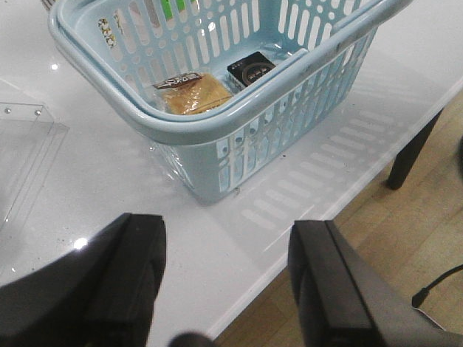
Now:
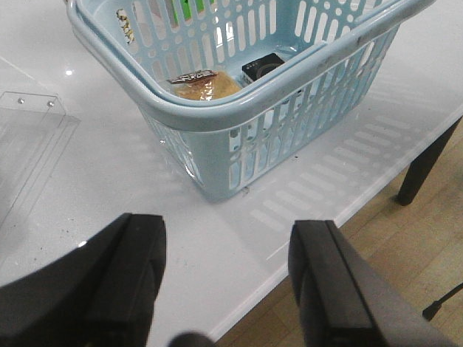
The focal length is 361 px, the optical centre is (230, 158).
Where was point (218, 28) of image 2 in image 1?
[201, 29]
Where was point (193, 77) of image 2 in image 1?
[178, 81]
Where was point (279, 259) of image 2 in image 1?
[271, 257]
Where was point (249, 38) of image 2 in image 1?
[232, 36]
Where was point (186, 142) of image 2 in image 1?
[175, 153]
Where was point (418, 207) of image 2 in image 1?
[407, 191]
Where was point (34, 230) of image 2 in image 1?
[30, 241]
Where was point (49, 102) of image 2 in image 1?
[36, 111]
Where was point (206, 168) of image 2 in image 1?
[196, 174]
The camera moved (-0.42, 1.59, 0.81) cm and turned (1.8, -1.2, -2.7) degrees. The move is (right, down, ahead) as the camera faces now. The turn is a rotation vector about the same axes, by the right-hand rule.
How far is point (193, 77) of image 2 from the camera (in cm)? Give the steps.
Same point in image 1: (178, 81)
Lens distortion: small
With the camera's turn undone = (178, 81) rotated by (-1.8, 1.2, 2.7) degrees = (189, 91)
Shift in y = 91 - 77 = 14 px
Pixels from centre = 91 - 158 = -67 px
Depth = (focal length * move down - pixels from centre * move ahead) / shift = (361 * 1.59 - (-67) * 0.81) / 14 = (573.99 - (-54.27)) / 14 = 628.26 / 14 = 44.9 cm
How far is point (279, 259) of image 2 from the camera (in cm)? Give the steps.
Same point in image 1: (271, 257)
Lens distortion: small
With the camera's turn undone = (271, 257) rotated by (-1.8, 1.2, 2.7) degrees = (274, 272)
Shift in y = 272 - 259 = 13 px
Pixels from centre = 272 - 158 = 114 px
Depth = (focal length * move down - pixels from centre * move ahead) / shift = (361 * 1.59 - 114 * 0.81) / 13 = (573.99 - 92.34) / 13 = 481.65 / 13 = 37.0 cm
